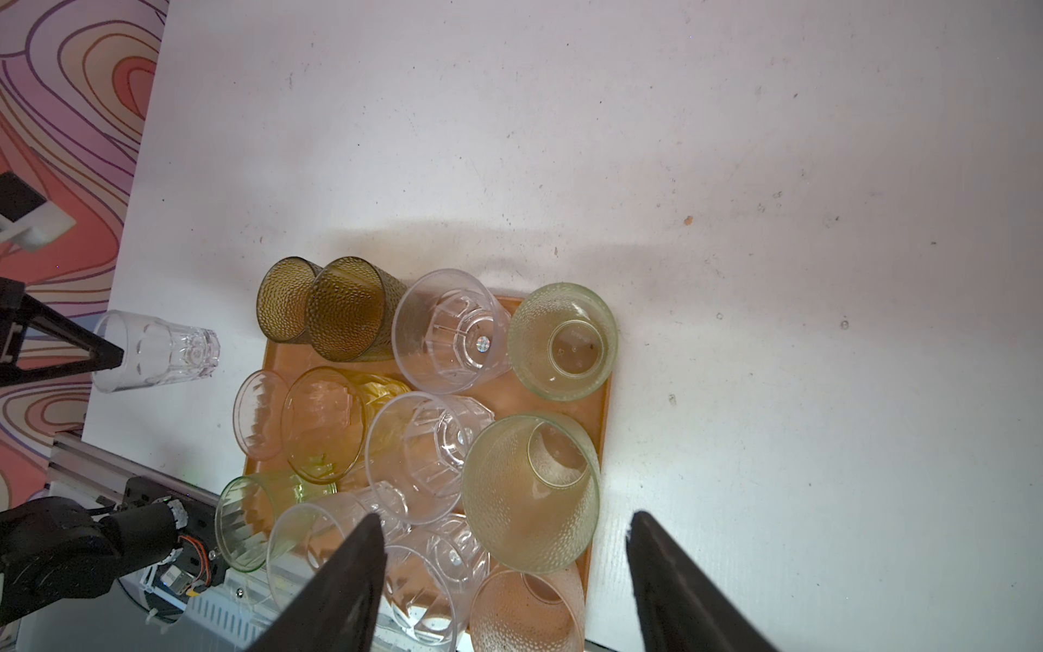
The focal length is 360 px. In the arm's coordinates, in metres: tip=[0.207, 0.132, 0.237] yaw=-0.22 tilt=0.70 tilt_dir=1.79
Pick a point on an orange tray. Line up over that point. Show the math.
Orange tray: at (288, 363)
Where the gripper would land: (586, 433)
Error right in the image ≈ -0.331 m
Error up in the image ≈ 0.061 m
Image right, in the arm's axes = (cos(yaw), sin(yaw)) = (cos(-0.22), sin(-0.22)) = (0.976, -0.218)
Image up, in the arm's axes = (-sin(yaw), cos(yaw)) = (0.218, 0.976)
Move = error right × image right + error up × image up = -0.331 × (0.976, -0.218) + 0.061 × (0.218, 0.976) = (-0.310, 0.132) m
New position = tip + move = (0.207, 0.132) + (-0.310, 0.132) = (-0.103, 0.264) m
Length of the move = √((-0.310)² + 0.132²) = 0.337 m
Lined up to begin with (within 0.02 m)? 0.337 ≥ 0.02, so no
